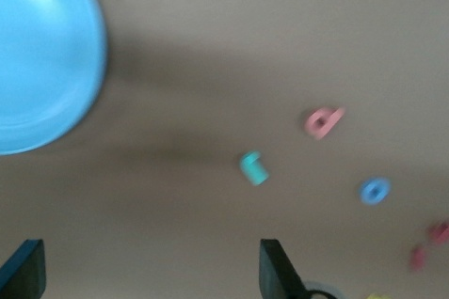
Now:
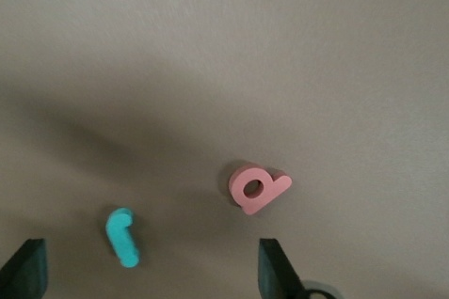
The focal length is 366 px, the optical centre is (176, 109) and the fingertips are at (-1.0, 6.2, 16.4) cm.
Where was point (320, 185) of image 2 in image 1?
[360, 111]
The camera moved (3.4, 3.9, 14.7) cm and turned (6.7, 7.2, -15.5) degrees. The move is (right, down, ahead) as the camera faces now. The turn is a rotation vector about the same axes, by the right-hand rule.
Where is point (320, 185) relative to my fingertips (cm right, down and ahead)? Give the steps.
Same point in image 1: (360, 111)
Lens distortion: small
Without the rotation = (360, 111) rotated by (-6.7, -7.2, 15.5) degrees = (296, 194)
Disparity in x = 296 - 320 = -24 px
Pixels from centre = 296 - 176 = 120 px
Depth = (focal length × move right - pixels from centre × move ahead) / disparity = (366 × 3.4 - 120 × 14.7) / (-24) = (1244.4 - 1764) / (-24) = -519.6 / (-24) = 21.7 cm
Right of the camera = (x - centre x) × depth / focal length = (320 - 176) × 21.7 / 366 = 8.5 cm
Down from the camera = (y - centre y) × depth / focal length = (185 - 109) × 21.7 / 366 = 4.5 cm
Offset = (right, down, depth) - fingertips = (8.5, 4.5, 21.7) - (-1.0, 6.2, 16.4) = (9.5, -1.7, 5.3) cm
Is that point where the fingertips would close? no
